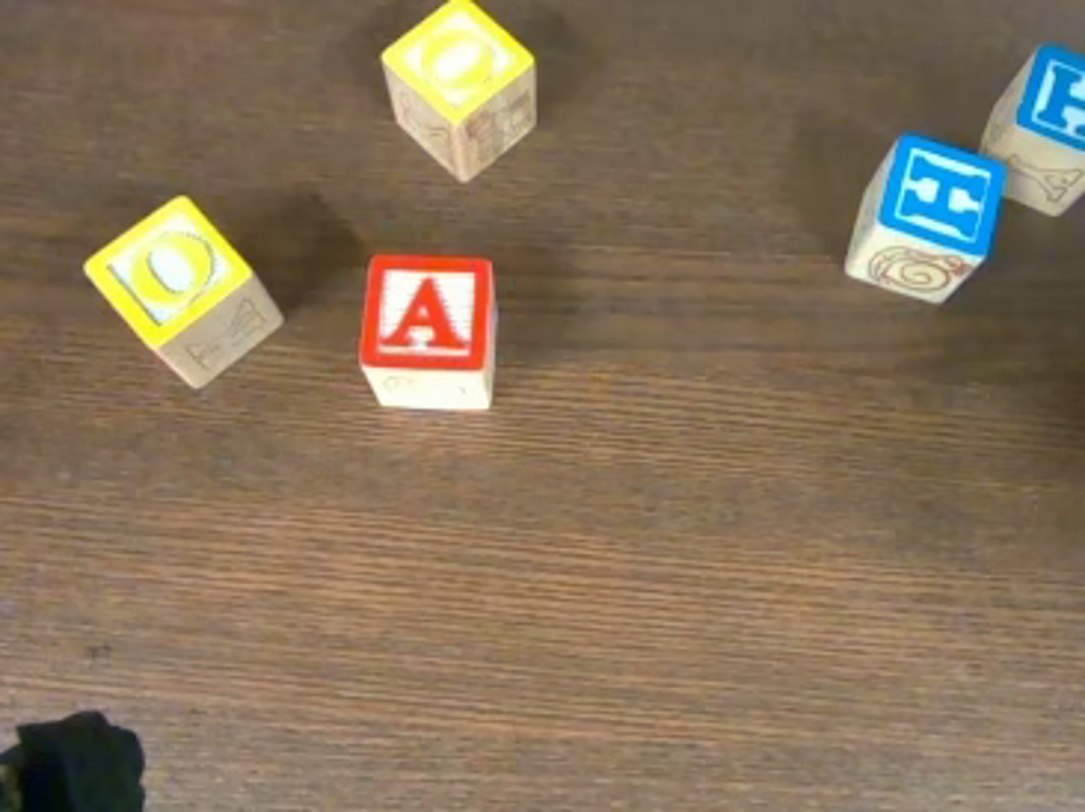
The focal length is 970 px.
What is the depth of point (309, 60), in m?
0.292
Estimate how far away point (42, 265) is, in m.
0.267
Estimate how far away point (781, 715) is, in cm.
24.2
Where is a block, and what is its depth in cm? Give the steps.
Position in the image: (173, 274)
Edge pixels: (132, 230), (240, 356)
Size in the image = √((240 - 132)² + (356 - 230)²) = 166 px
Real size ≈ 4.0 cm
Distance from the camera = focal length · real size / size in the image = 970 · 4.0 / 166 = 23.4 cm
